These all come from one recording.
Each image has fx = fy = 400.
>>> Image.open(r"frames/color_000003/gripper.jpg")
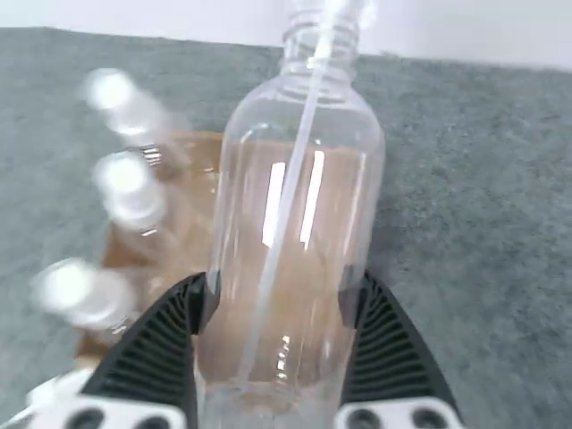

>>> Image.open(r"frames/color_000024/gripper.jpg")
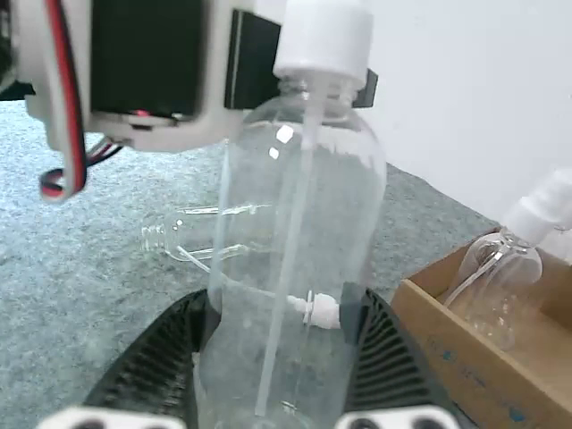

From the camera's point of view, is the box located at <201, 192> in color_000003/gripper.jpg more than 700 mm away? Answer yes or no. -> No
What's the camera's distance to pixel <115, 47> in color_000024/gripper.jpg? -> 90 mm
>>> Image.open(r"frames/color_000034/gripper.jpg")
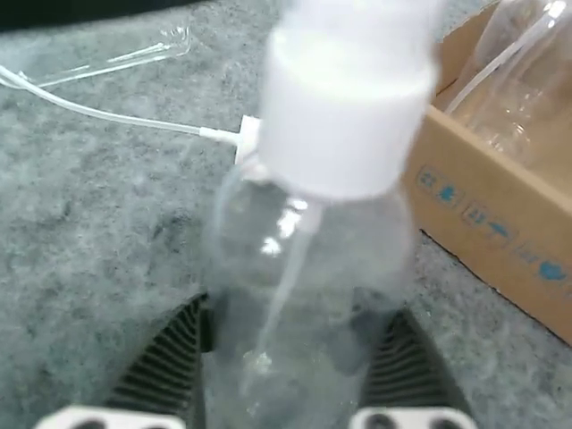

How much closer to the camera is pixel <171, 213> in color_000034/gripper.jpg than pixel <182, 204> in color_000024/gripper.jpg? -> 231 mm
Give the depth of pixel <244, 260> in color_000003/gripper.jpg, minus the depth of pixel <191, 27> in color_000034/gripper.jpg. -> -142 mm
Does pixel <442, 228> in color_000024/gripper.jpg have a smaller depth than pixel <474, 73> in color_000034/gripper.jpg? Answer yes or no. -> No
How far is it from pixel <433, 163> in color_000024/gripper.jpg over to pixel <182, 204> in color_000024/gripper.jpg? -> 335 mm
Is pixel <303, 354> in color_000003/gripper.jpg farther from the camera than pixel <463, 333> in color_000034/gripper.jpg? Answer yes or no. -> No
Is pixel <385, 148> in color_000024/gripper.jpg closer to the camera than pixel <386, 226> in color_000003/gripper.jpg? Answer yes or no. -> No
